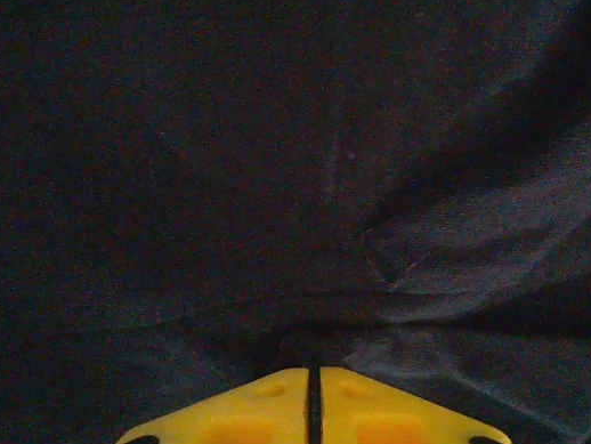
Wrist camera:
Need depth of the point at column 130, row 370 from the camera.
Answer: about 97mm
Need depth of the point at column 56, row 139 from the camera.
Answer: about 74mm
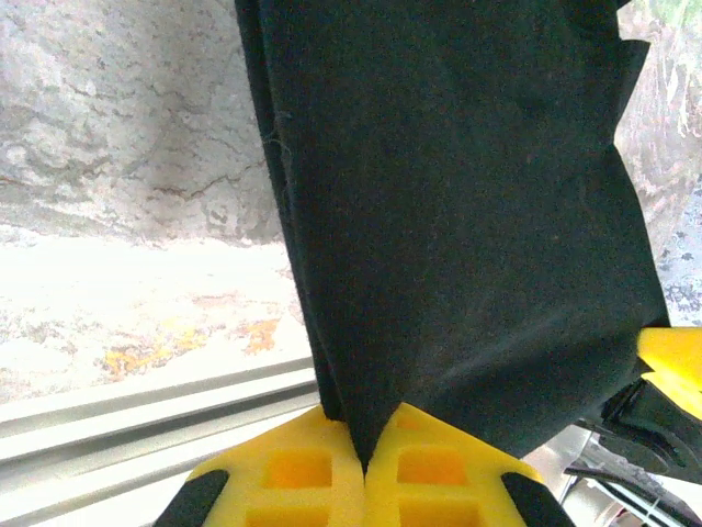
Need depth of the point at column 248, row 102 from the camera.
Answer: about 149mm
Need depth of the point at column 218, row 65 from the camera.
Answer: about 138mm
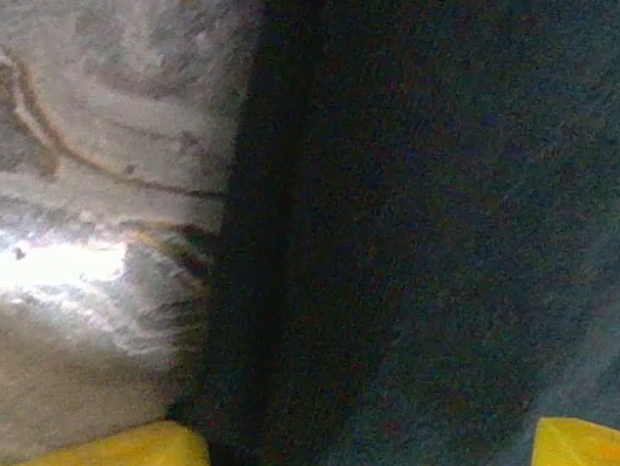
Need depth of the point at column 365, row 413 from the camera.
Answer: about 103mm
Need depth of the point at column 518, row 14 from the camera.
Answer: about 83mm
